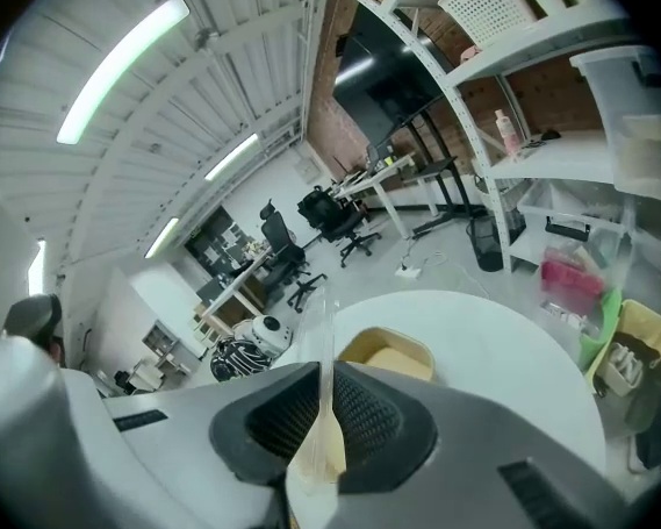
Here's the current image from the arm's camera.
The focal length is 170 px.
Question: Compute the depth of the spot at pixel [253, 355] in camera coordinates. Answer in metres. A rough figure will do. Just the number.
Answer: 1.4

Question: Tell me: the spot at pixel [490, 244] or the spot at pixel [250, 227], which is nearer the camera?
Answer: spot at pixel [490, 244]

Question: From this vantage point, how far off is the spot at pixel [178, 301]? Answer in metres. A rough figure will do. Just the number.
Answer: 3.2

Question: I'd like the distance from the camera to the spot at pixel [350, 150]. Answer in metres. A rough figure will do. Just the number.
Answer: 2.8

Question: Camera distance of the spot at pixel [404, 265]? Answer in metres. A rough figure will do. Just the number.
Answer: 1.4

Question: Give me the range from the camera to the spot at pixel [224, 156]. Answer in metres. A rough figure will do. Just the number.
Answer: 2.5

